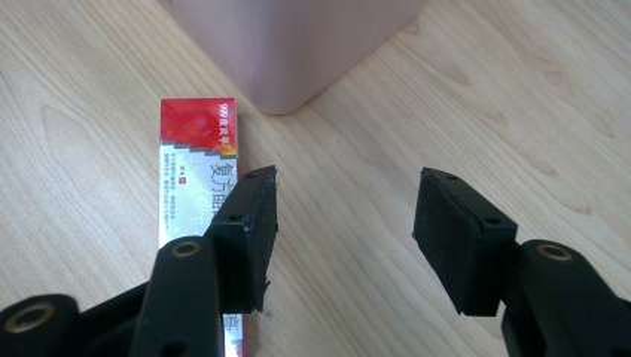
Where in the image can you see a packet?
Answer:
195,179
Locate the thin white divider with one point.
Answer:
I can't tell, because I don't see any thin white divider.
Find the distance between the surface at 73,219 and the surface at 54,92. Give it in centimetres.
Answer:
About 7.7 cm
